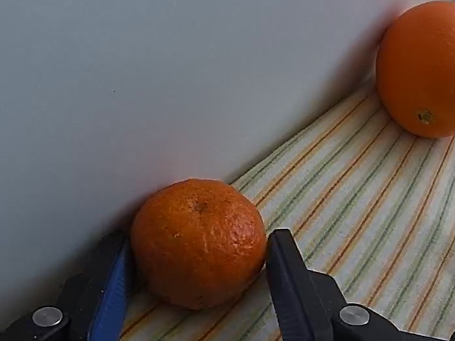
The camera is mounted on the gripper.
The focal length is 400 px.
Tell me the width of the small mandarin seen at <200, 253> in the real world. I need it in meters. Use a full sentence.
From the image, the width of the small mandarin seen at <200, 253> is estimated at 0.036 meters.
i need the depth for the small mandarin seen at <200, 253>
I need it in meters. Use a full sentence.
Relative to the camera, the small mandarin seen at <200, 253> sits at a depth of 0.097 meters.
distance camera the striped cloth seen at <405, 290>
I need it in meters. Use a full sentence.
The distance between the lens and the striped cloth seen at <405, 290> is 0.117 meters.
